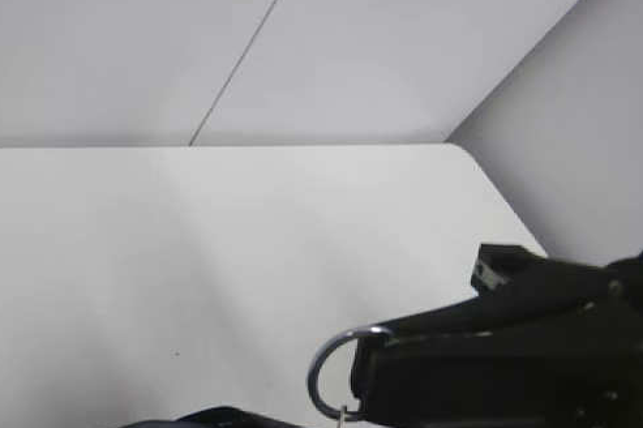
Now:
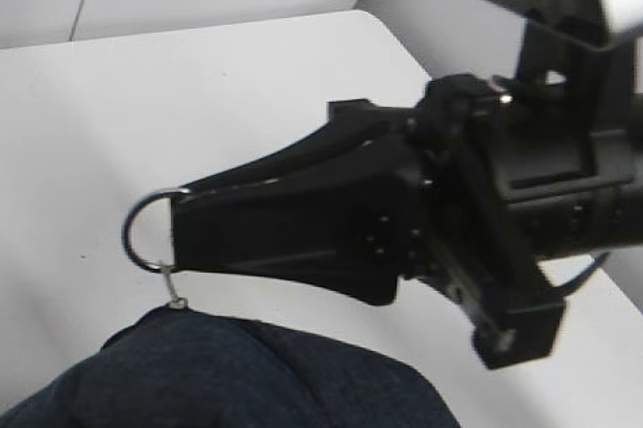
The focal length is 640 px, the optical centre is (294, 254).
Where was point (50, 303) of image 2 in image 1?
[136, 391]
